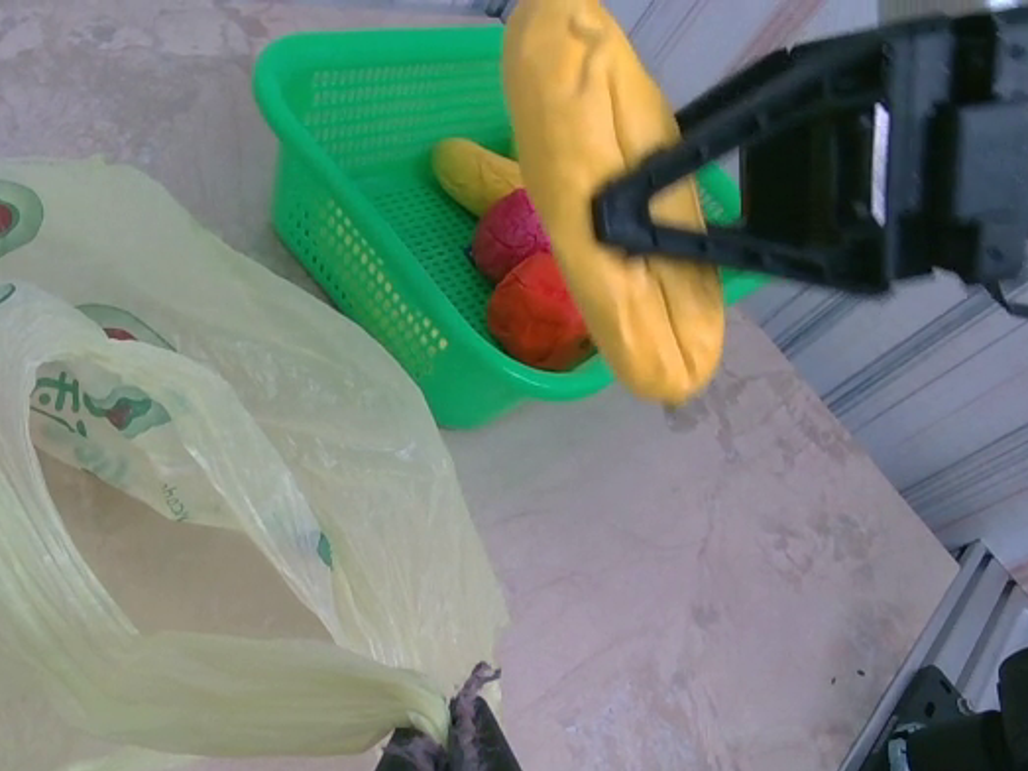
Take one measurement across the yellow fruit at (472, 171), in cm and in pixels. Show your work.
Real size ~ 4.3 cm
Edge pixels: (450, 194), (493, 151)
Apparent size = sqrt((493 - 450)**2 + (194 - 151)**2) = 61 px
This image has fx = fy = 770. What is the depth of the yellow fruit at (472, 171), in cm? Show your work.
Depth = focal length * real size / apparent size = 770 * 4.3 / 61 = 54.3 cm
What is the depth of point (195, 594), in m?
0.340
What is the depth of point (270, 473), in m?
0.264
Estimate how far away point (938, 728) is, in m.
0.462
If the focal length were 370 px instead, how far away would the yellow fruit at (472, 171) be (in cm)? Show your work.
Depth = focal length * real size / apparent size = 370 * 4.3 / 61 = 26.1 cm
